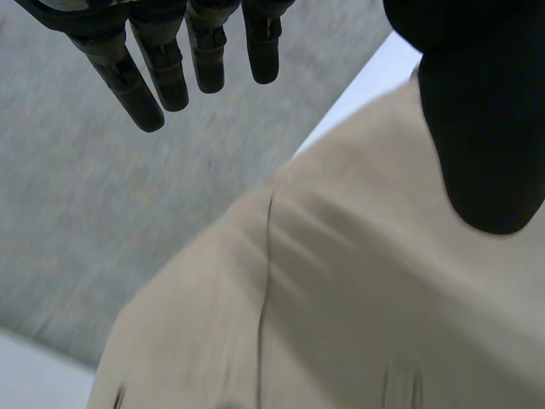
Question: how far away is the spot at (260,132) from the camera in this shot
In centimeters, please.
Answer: 55.3 centimeters

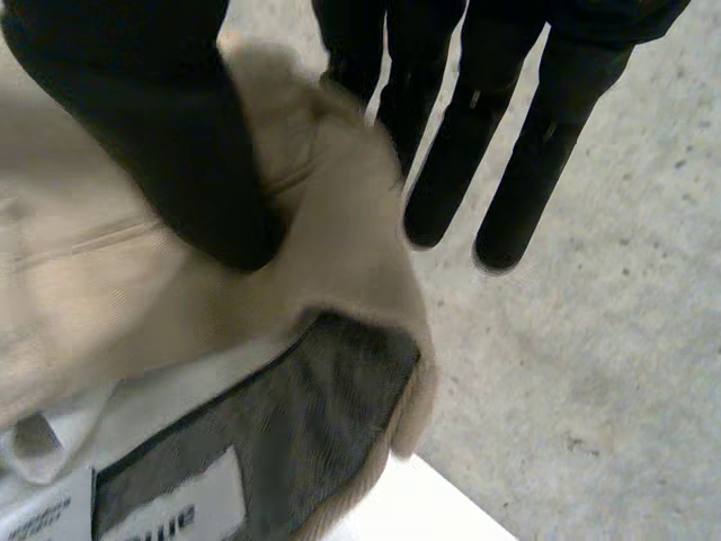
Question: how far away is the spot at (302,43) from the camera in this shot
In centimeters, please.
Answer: 52.0 centimeters

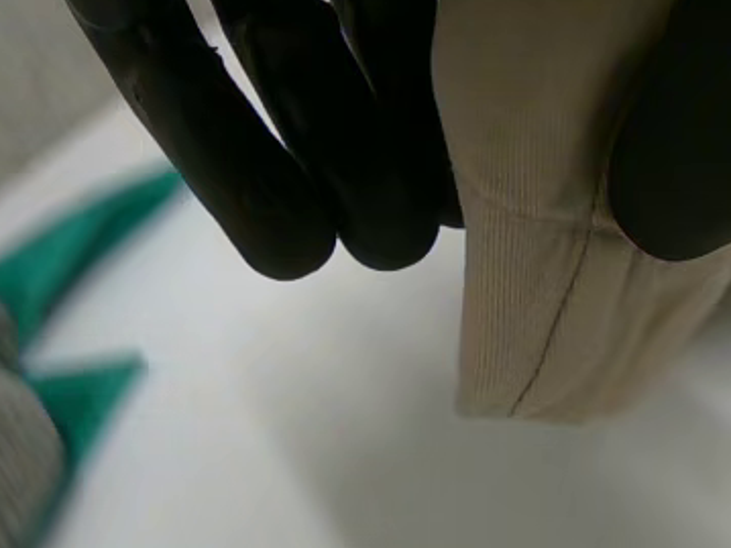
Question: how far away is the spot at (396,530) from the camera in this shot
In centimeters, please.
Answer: 19.3 centimeters

